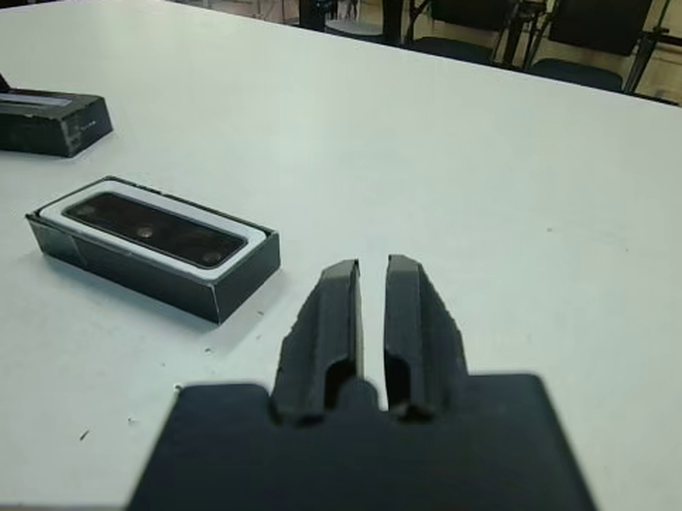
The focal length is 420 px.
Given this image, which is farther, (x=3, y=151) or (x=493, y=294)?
(x=3, y=151)

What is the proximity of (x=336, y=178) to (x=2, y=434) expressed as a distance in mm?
220

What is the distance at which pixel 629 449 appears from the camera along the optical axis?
14.2 centimetres

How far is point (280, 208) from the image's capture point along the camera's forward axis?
0.260 meters

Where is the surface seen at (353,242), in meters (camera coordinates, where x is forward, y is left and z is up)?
(0.235, -0.007, 0.007)

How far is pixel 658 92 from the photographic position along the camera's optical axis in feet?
6.070

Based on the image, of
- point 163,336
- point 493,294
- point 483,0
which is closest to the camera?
point 163,336

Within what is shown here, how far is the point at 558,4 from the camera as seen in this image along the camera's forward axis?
1.834m

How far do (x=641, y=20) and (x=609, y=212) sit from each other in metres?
1.960

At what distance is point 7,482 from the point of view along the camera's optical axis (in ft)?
0.414

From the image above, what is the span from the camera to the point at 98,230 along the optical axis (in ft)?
0.641

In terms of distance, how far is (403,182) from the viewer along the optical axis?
294mm

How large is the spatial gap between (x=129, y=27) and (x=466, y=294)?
1.981 feet

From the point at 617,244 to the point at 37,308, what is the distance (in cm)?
30.6

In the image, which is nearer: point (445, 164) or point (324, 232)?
point (324, 232)

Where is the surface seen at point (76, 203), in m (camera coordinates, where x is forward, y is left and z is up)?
(0.213, 0.127, 0.024)

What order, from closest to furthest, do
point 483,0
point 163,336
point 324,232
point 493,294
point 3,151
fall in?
point 163,336 → point 493,294 → point 324,232 → point 3,151 → point 483,0

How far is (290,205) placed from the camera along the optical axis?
0.859 feet

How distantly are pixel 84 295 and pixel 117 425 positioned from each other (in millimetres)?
73

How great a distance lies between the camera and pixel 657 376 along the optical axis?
16.9 cm

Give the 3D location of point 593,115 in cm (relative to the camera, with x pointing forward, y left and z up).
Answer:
(44.6, -27.3, 15.2)

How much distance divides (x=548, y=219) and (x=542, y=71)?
68.40 inches
